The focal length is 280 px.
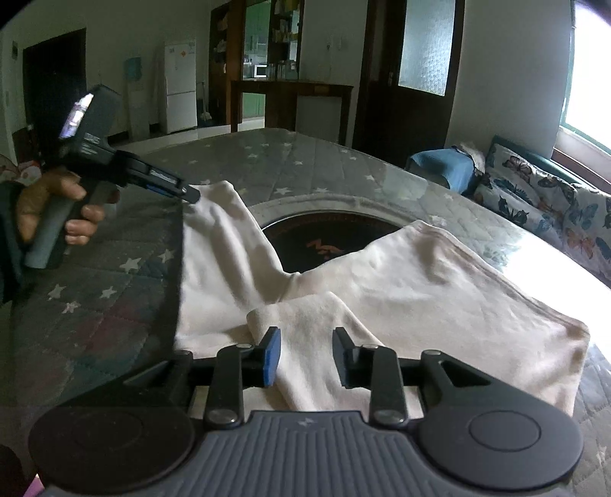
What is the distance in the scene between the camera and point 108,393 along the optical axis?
5.5 cm

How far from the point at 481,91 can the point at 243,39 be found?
11.890 ft

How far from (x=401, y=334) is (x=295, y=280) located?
9.7cm

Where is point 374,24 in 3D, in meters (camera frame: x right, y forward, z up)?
(0.573, 1.681, 2.003)

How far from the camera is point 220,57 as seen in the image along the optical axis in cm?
339.7

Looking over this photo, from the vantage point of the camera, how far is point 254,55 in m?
3.73

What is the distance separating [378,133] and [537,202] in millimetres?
1586

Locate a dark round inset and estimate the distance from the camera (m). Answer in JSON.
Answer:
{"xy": [328, 241], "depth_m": 0.317}

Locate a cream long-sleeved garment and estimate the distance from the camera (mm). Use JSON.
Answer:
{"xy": [420, 283], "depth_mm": 261}

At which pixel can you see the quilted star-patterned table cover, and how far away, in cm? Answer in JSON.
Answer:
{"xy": [114, 275], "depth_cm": 24.1}

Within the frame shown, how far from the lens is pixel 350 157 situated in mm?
574

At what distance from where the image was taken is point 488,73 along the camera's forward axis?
125.6cm

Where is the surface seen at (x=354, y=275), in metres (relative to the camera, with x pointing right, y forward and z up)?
(0.045, 0.259, -0.009)

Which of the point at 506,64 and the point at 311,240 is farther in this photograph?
the point at 506,64

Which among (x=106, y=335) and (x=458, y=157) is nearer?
(x=106, y=335)

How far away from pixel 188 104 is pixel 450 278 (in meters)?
4.32

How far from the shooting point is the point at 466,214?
409 millimetres

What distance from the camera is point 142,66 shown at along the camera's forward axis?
2849mm

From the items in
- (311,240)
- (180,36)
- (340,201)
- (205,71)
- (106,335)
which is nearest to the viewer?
(106,335)

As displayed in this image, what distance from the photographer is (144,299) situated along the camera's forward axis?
22.1 centimetres
